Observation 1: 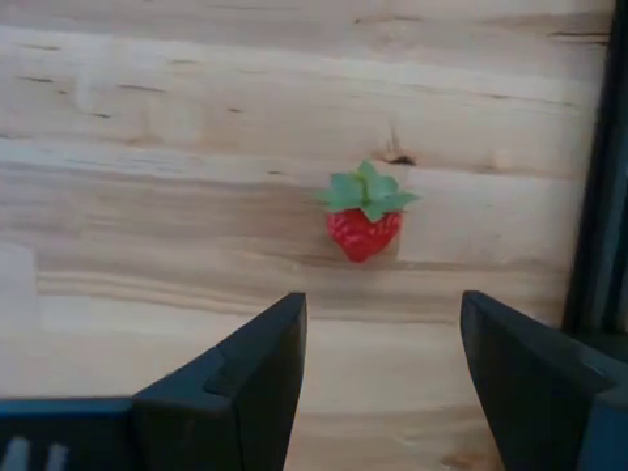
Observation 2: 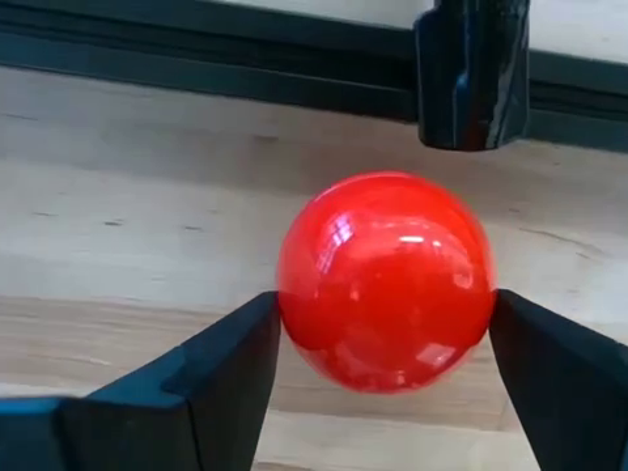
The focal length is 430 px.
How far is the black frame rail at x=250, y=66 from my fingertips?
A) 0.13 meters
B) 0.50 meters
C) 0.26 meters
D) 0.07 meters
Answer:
D
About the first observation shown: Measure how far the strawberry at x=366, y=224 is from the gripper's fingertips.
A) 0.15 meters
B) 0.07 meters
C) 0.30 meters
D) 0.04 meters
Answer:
B
